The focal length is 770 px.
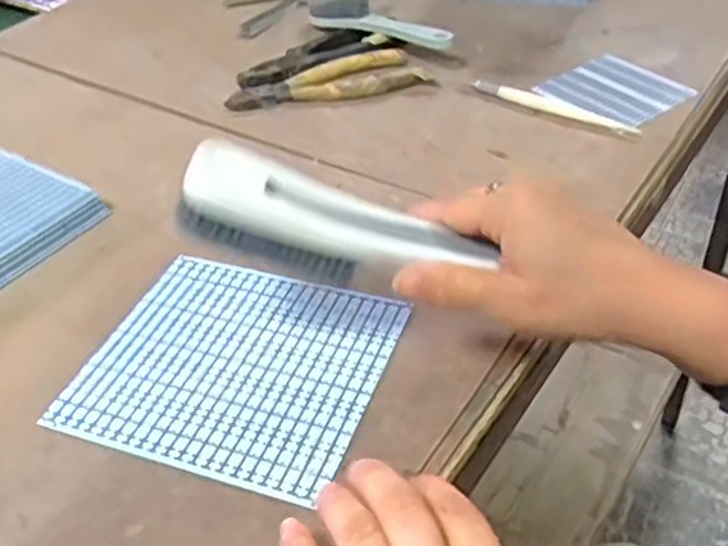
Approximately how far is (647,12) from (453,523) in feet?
1.96

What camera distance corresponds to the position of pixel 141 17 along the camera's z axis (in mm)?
782

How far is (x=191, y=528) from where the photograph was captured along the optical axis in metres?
0.34

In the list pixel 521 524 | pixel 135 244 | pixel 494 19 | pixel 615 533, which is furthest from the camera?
pixel 615 533

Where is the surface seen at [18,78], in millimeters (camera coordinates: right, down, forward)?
(-310, -174, 693)

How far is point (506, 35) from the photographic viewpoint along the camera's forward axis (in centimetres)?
69.3

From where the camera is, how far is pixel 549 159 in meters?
0.54

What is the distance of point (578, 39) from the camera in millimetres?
687

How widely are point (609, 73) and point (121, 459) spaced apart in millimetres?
480

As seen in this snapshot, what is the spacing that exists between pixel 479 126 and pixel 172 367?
0.30 meters

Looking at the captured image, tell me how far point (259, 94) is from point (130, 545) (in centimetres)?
39.3

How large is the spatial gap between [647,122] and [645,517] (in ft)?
2.63

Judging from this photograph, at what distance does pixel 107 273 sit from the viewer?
0.49 meters

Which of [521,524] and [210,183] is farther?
[521,524]

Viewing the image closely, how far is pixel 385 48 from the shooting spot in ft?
2.18

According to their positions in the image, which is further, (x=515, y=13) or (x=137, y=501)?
(x=515, y=13)

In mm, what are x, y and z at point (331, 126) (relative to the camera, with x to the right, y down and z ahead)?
(-25, -113, 593)

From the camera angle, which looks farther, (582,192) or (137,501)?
(582,192)

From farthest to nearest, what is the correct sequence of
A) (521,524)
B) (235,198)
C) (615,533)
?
(615,533) > (521,524) > (235,198)

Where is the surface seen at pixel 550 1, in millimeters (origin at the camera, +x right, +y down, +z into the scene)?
(183, -267, 759)

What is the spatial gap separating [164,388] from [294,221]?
0.393 feet

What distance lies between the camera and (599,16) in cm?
72.0

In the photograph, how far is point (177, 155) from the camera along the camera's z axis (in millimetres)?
575
